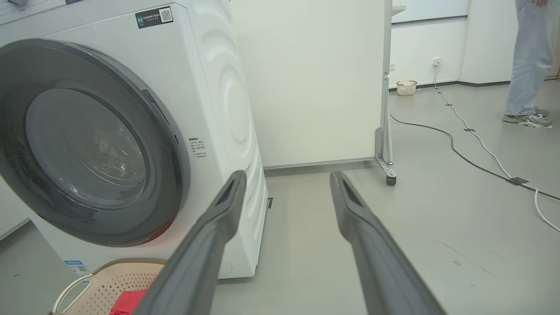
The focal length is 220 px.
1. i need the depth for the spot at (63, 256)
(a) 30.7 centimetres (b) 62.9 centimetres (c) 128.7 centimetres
(b)
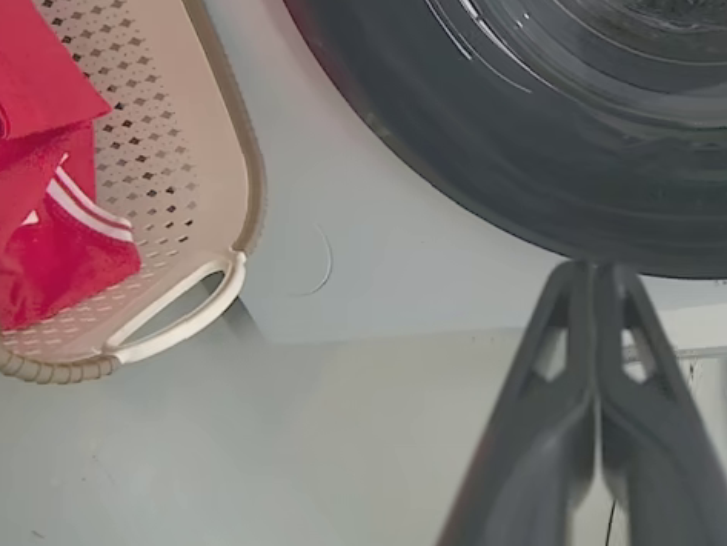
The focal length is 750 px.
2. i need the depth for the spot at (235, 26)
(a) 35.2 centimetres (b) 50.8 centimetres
(b)
